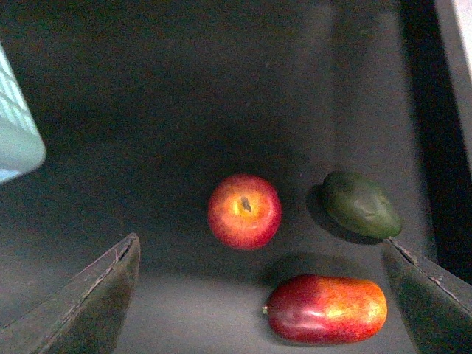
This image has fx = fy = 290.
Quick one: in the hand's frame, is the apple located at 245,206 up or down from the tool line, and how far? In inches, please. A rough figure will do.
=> down: 3
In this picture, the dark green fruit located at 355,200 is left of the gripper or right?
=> right
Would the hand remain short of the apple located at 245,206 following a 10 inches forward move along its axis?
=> No.
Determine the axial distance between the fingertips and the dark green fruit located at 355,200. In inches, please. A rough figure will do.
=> 6
